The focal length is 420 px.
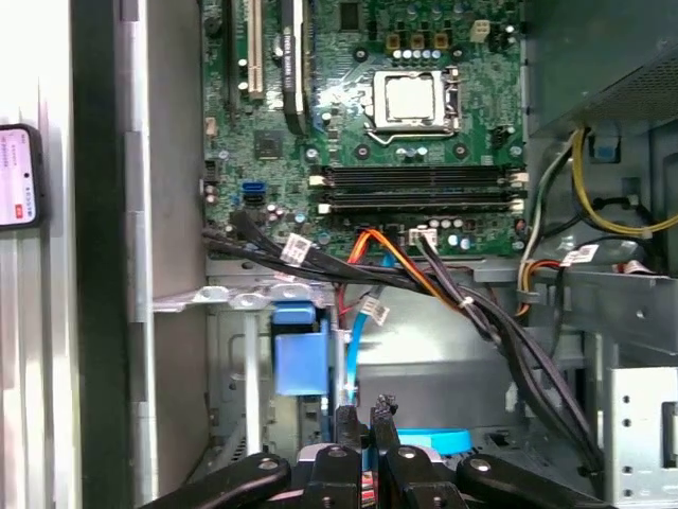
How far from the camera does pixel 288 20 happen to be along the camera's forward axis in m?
0.25

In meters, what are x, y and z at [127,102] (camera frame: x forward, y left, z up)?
(0.164, 0.083, 0.062)

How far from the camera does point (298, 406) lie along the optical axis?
184mm

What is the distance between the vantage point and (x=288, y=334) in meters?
0.18

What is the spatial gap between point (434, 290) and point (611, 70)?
0.16 metres

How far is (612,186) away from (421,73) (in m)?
0.18

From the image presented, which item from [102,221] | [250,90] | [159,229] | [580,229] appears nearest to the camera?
[102,221]

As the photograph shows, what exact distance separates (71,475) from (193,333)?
171mm

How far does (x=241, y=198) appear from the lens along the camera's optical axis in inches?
12.46

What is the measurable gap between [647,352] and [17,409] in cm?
43.5

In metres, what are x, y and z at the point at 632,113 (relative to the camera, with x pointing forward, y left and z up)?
(0.281, -0.200, 0.099)

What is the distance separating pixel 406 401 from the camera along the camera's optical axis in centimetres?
33.9

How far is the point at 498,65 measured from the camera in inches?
12.66

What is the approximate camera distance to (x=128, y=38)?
0.542 ft

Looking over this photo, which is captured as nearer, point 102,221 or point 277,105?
point 102,221

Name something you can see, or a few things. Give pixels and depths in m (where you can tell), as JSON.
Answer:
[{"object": "square chip socket", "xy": [408, 98], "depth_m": 0.316}, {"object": "blue flat cable", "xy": [434, 439]}]

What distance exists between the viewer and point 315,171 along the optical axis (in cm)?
30.1

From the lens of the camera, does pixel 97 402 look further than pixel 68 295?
No
